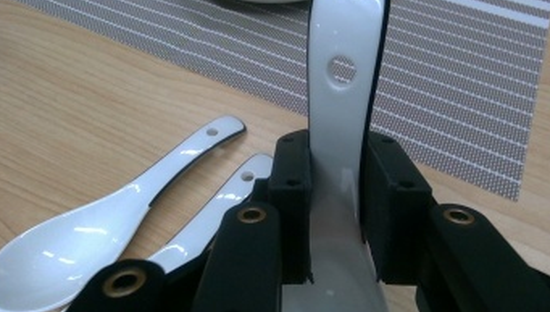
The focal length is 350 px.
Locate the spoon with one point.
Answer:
[342, 83]

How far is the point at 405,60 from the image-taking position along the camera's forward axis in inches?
9.11

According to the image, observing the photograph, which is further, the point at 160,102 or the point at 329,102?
the point at 160,102

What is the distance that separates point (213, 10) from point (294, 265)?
23.8cm

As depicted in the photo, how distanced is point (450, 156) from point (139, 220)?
169 millimetres

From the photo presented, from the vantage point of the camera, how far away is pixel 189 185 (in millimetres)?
194

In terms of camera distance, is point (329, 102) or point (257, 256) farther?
point (329, 102)

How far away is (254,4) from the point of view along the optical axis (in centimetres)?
27.0

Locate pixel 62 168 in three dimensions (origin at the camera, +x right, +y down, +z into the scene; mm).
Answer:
(-119, 7, 204)

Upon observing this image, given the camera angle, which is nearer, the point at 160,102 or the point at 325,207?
the point at 325,207

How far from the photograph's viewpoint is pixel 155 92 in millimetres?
230

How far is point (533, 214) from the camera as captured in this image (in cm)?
17.2

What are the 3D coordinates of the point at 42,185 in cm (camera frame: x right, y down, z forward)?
(-12.6, 1.6, 20.0)

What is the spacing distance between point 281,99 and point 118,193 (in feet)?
0.35

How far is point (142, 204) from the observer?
17.7 cm

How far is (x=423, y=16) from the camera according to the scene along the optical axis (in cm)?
25.3

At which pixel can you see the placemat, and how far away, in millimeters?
(460,57), 230 millimeters

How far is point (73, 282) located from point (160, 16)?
0.19 m

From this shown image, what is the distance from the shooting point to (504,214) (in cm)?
17.3
